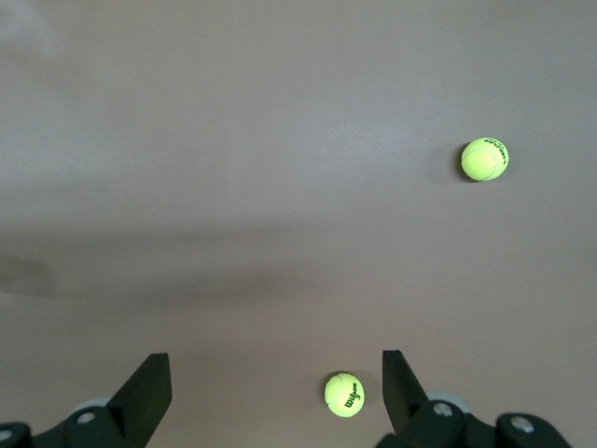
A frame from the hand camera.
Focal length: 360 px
The spot at (x=322, y=346) to the spot at (x=354, y=143), how far? In mm, please.
=> 358 millimeters.
Estimate depth: the ball located at (x=344, y=395). In mm, please.
=> 601 millimeters.
In this picture, how far from the camera is the spot at (x=354, y=143)? In mm, please.
=> 594 millimeters.
The spot at (x=38, y=19) is how far from the camera? In mm, please.
=> 578 millimeters.
